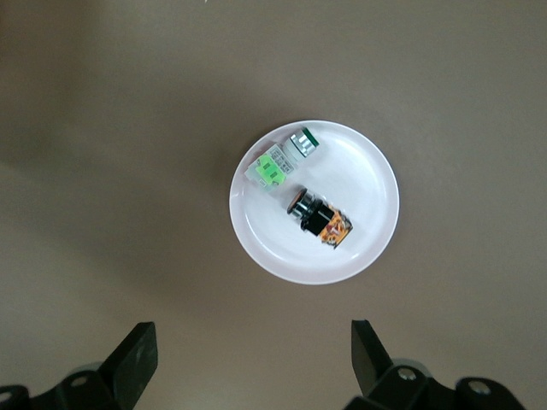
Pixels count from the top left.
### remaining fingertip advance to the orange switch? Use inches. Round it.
about 8 inches

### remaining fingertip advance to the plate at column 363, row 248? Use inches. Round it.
about 8 inches

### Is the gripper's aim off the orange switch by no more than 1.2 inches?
nope

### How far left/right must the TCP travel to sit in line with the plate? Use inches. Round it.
4 inches to the right

